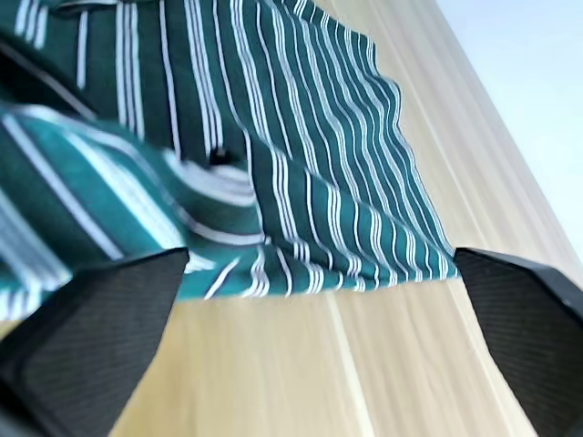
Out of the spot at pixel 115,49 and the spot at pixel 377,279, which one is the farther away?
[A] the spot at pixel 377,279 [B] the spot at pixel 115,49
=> [A]
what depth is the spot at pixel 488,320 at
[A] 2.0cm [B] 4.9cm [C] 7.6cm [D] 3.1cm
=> [C]
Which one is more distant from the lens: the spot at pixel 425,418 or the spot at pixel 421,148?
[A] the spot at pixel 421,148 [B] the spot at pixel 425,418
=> [A]
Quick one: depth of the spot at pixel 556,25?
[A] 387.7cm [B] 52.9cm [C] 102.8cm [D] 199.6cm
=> [B]
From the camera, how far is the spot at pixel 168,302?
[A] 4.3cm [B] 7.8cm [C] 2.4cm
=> [B]
